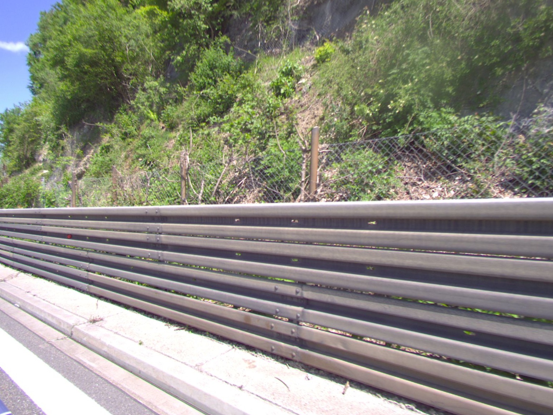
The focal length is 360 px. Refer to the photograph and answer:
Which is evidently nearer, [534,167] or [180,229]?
[180,229]

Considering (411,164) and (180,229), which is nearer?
(180,229)

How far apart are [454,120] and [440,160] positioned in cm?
73

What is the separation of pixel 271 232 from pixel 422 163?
383 cm

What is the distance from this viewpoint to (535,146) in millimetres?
4930

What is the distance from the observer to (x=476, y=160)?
17.7 feet

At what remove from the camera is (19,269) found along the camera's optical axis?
7734 mm

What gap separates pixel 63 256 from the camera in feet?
23.1

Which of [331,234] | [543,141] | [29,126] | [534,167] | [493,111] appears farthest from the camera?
[29,126]

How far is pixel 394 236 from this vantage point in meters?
2.36

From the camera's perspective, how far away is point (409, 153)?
20.0 ft

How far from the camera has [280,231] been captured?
2938 mm

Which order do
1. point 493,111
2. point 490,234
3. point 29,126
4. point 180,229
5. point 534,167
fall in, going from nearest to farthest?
point 490,234
point 180,229
point 534,167
point 493,111
point 29,126

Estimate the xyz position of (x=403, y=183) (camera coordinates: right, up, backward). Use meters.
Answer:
(1.93, 0.35, -5.56)

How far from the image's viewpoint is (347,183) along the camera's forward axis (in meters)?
6.26

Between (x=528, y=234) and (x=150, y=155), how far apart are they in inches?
413

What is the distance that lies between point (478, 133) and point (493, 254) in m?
3.65

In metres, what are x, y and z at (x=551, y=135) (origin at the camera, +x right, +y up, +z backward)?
(3.48, 0.88, -4.72)

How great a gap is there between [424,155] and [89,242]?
5.40 metres

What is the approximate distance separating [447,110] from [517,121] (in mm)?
1034

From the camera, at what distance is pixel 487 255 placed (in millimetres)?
2072

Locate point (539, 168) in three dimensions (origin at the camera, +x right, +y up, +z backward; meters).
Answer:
(3.15, 0.46, -4.45)

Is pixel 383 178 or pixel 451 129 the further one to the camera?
pixel 451 129
